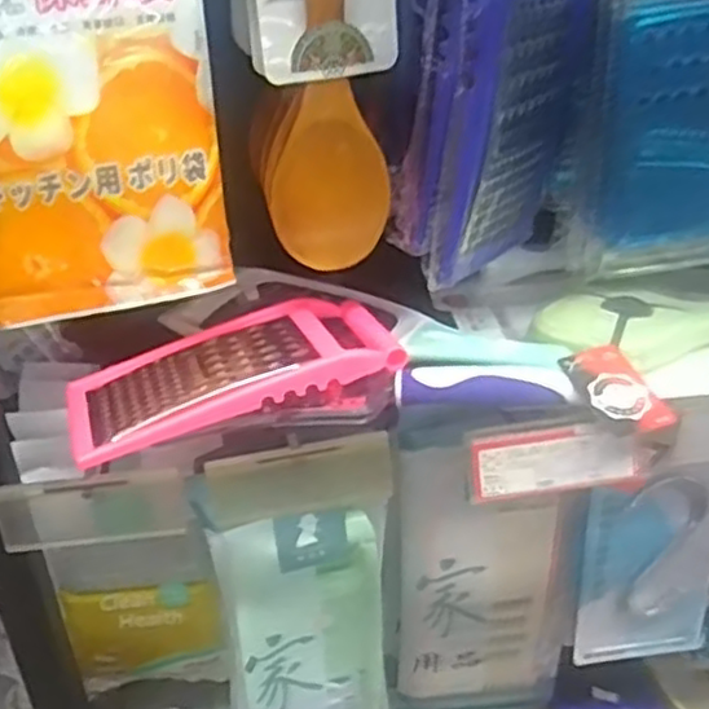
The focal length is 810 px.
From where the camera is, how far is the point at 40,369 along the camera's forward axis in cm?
61.1

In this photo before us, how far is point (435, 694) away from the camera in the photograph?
697mm

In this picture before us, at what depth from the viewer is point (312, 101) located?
1.521 ft

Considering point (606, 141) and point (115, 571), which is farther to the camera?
point (115, 571)

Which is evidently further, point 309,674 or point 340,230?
point 309,674

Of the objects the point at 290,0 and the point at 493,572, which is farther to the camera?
the point at 493,572

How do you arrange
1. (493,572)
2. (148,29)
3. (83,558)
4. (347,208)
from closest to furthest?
(148,29) < (347,208) < (83,558) < (493,572)

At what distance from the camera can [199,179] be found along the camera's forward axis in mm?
475

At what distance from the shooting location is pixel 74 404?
50.1 cm

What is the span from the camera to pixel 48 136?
0.430m

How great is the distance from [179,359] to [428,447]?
0.181 m

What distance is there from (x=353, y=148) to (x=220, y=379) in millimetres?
155

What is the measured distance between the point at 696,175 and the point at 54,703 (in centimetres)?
53.8

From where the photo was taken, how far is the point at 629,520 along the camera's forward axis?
598 mm

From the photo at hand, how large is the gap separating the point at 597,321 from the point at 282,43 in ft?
0.819

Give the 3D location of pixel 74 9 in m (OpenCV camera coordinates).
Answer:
(-0.146, -0.179, 0.418)

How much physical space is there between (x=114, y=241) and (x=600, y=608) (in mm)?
448

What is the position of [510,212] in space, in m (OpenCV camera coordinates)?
(0.092, -0.085, 0.519)

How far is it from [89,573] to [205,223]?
27.1 cm

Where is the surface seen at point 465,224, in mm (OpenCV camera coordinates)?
(60, -72, 478)

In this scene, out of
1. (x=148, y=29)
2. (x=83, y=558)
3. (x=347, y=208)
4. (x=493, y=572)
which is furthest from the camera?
(x=493, y=572)

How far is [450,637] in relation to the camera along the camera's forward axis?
0.654 m

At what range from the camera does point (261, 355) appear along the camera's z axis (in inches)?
19.34
